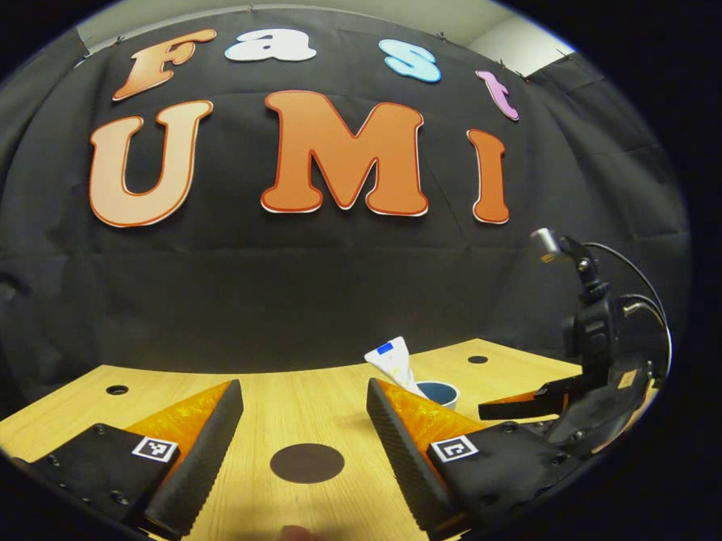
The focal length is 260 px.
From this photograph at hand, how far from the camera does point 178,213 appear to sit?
0.407 m

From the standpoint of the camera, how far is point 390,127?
53.9 centimetres

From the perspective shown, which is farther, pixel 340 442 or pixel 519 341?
pixel 519 341

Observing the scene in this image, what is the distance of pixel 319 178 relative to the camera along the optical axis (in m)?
0.501

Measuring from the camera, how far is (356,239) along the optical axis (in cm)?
54.9

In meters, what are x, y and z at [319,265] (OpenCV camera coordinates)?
(-0.086, -0.011, 0.529)

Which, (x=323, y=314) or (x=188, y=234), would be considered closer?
(x=188, y=234)

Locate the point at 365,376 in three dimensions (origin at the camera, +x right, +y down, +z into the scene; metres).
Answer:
(0.021, 0.267, 0.538)

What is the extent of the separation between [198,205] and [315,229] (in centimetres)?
24.5

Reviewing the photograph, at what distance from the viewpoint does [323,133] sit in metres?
0.486

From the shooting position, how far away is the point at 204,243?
1.435 ft

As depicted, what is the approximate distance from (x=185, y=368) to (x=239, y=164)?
536mm

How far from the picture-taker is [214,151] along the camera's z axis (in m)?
0.412

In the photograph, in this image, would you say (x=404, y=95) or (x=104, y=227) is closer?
(x=104, y=227)

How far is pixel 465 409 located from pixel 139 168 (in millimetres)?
844

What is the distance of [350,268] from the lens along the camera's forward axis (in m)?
0.555

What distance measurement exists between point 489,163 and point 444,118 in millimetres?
196

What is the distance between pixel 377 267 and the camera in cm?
57.7

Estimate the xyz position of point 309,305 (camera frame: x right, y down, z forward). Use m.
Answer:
(-0.108, 0.084, 0.535)

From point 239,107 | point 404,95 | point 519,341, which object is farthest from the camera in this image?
point 519,341

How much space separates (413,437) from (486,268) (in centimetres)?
71.5

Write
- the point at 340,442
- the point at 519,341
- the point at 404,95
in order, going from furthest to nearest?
1. the point at 519,341
2. the point at 404,95
3. the point at 340,442

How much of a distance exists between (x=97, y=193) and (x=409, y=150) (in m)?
0.744
